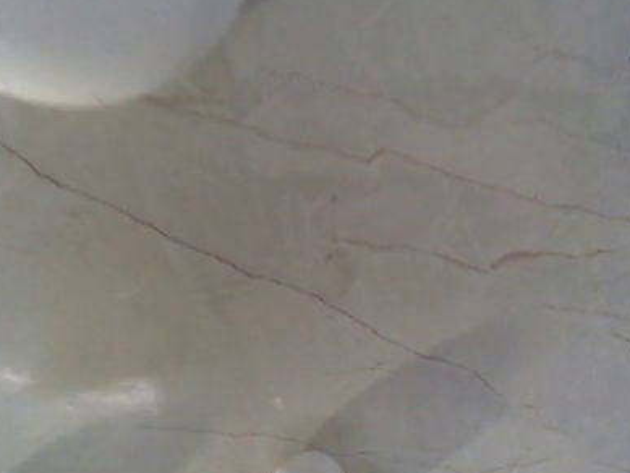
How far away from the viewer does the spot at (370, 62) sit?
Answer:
It's roughly 11.0 cm from the lens.
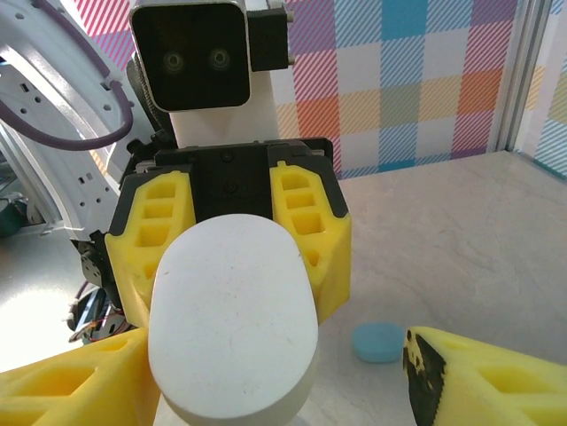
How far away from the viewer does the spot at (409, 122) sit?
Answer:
It's roughly 75.7 cm from the lens.
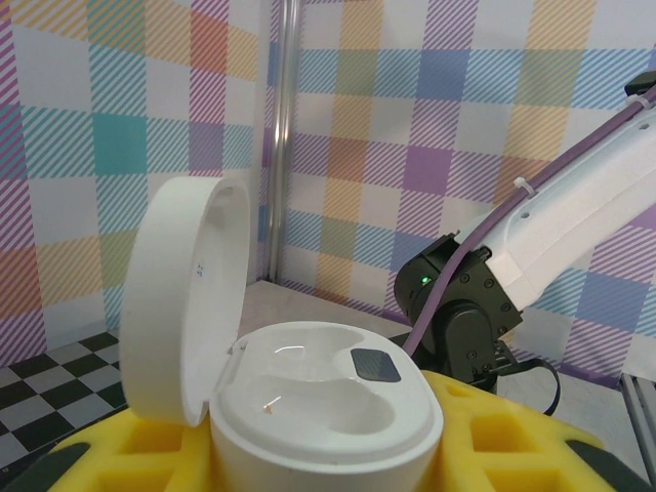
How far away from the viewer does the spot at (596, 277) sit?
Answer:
It's roughly 68.2 cm from the lens.
